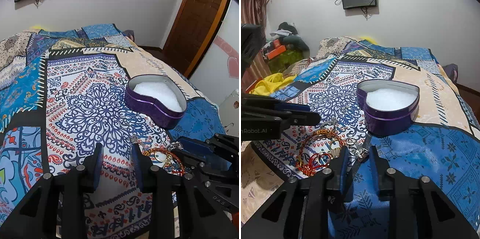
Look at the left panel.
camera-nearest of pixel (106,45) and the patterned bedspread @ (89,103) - the patterned bedspread @ (89,103)
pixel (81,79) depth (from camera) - 7.6 inches
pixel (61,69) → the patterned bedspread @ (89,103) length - 4.3 inches
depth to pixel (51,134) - 4.6 inches
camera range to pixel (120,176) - 4.3 inches
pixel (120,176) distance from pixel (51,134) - 3.7 inches
